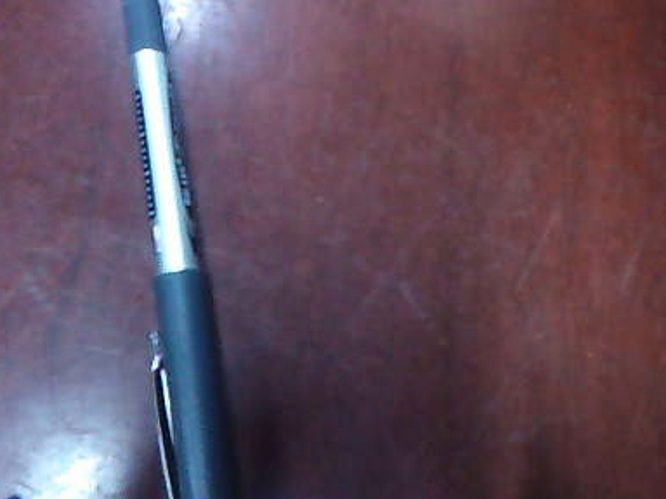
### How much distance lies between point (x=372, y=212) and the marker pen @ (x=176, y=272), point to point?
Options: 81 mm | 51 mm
51 mm

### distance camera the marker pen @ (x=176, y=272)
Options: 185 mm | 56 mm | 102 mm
185 mm

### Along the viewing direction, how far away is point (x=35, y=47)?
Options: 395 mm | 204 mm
204 mm

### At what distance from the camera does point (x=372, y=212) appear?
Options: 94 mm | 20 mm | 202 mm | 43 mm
202 mm

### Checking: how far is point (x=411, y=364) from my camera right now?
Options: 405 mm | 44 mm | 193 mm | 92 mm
193 mm

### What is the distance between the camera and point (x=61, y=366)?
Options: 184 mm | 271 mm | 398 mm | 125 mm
184 mm

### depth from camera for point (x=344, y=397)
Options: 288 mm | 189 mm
189 mm

